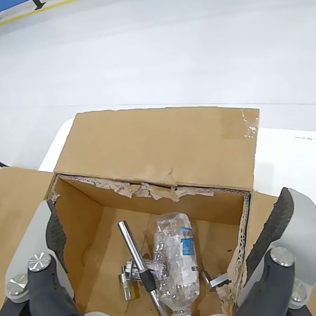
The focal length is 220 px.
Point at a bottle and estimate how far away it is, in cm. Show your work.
Position in the image: (175, 256)
Edge pixels: (153, 273), (198, 267)
Span in the image = sqrt((198 - 153)**2 + (273 - 267)**2) = 45 px
Actual span ~ 7.4 cm
Depth = focal length * actual span / span in the image = 220 * 7.4 / 45 = 36.2 cm
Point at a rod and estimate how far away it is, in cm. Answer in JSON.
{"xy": [135, 253], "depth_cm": 36.2}
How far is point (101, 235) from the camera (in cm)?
45.5
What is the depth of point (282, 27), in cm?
140.6
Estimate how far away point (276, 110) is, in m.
1.182
